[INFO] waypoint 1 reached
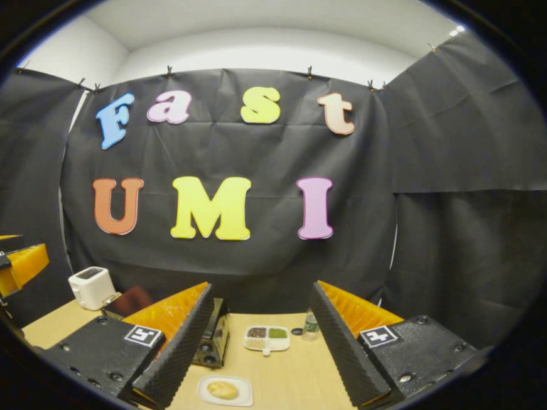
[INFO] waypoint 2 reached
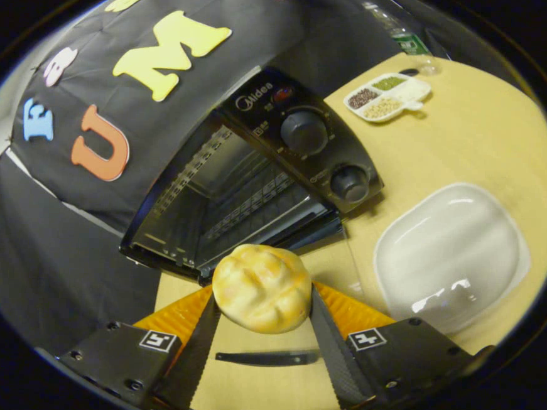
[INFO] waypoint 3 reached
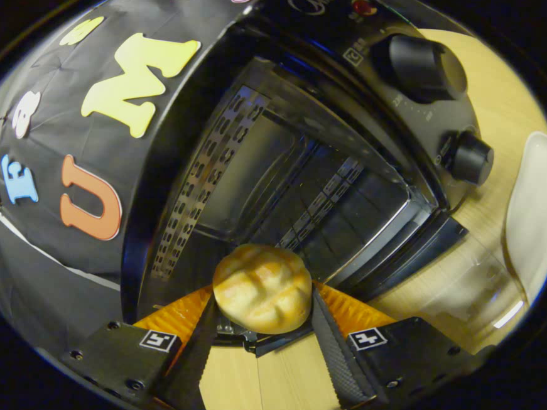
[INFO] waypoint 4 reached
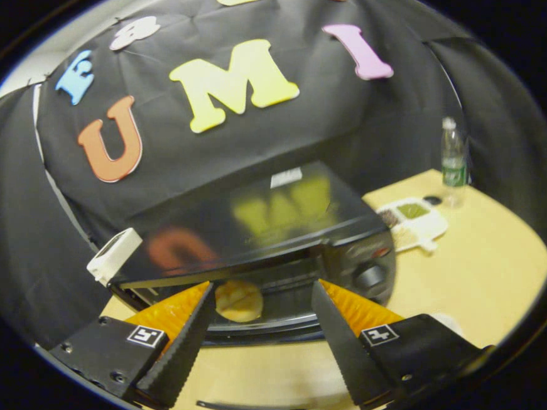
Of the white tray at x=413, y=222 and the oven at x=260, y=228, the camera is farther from the white tray.
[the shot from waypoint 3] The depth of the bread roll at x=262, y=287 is 107 mm.
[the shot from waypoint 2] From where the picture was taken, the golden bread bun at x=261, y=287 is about 111 mm away.
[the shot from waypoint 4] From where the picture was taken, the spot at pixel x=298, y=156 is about 576 mm away.
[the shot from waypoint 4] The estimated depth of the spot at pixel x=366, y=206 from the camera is 172 mm.
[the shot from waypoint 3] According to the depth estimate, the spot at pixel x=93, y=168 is 397 mm from the camera.
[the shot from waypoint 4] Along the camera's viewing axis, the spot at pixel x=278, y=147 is 566 mm out.
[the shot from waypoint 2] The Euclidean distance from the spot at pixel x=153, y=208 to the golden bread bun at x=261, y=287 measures 167 mm.
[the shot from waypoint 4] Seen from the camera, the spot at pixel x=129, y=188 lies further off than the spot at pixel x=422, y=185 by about 79 mm.
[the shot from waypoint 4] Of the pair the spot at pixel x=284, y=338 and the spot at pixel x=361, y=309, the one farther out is the spot at pixel x=284, y=338.
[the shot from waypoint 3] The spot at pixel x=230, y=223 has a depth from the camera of 478 mm.
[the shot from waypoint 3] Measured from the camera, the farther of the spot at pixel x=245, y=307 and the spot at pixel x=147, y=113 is the spot at pixel x=147, y=113.
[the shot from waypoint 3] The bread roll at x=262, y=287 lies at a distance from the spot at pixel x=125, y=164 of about 542 mm.
